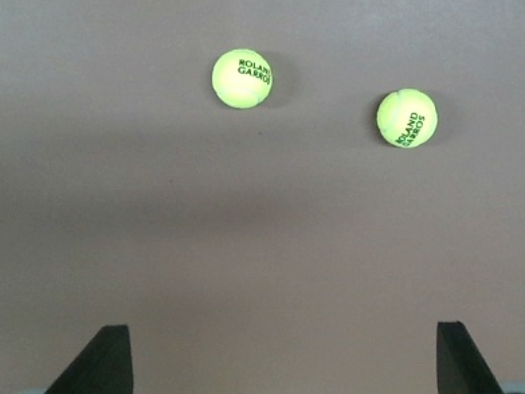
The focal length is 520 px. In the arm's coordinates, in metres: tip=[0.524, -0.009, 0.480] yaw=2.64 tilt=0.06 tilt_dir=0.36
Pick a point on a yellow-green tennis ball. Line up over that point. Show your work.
Yellow-green tennis ball: pixel (406, 117)
Spot straight below the gripper: (321, 127)
Error right in the image ~ 0.096 m
Error up in the image ~ 0.018 m
Image right, in the arm's axes = (cos(yaw), sin(yaw)) = (cos(2.64), sin(2.64)) = (-0.877, 0.481)
Image up, in the arm's axes = (-sin(yaw), cos(yaw)) = (-0.481, -0.877)
Move = error right * image right + error up * image up = 0.096 * (-0.877, 0.481) + 0.018 * (-0.481, -0.877) = (-0.093, 0.030) m
Goal = tip + move = (0.524, -0.009) + (-0.093, 0.030) = (0.431, 0.021) m
Distance to move = sqrt((-0.093)**2 + 0.030**2) = 0.098 m
Lined up before the move (within 0.02 m)? 0.098 >= 0.02, so no
